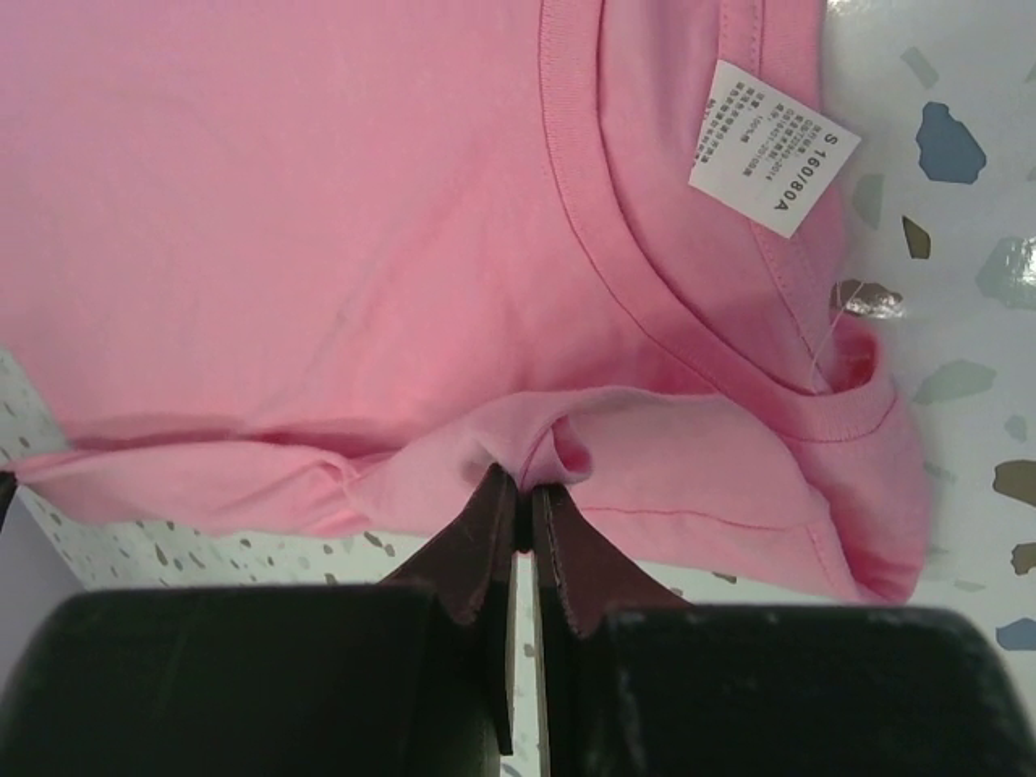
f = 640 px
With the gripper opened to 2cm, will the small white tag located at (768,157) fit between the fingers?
No.
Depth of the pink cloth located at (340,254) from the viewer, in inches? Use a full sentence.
The camera sees the pink cloth located at (340,254) at a depth of 10.8in.
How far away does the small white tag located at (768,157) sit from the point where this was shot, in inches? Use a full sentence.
The distance between the lens and the small white tag located at (768,157) is 6.9in.
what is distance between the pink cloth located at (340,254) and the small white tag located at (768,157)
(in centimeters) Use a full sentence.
A string stretched from the pink cloth located at (340,254) to the small white tag located at (768,157) would measure 17.9cm.
